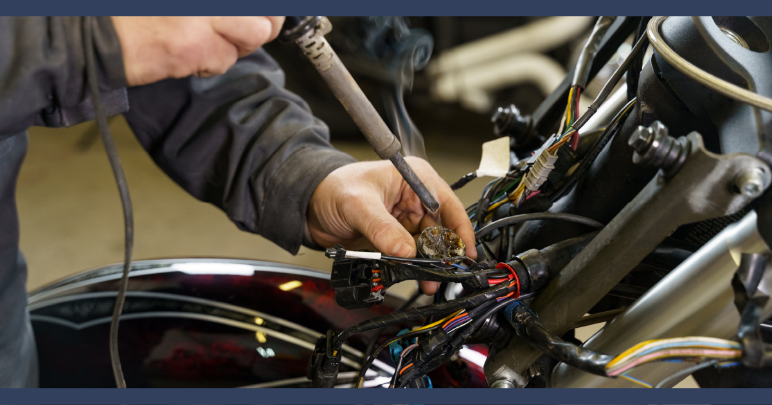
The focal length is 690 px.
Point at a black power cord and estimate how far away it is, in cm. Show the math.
Position in the image: (120, 189)
Edge pixels: (92, 19), (123, 386)
Size in pixels = √((123 - 92)² + (386 - 19)²) = 368 px
Real size ≈ 32.7 cm
Distance from the camera = focal length × real size / size in pixels = 690 × 32.7 / 368 = 61.3 cm
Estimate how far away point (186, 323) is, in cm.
88.5
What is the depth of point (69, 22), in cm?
60.6
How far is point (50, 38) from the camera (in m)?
0.601
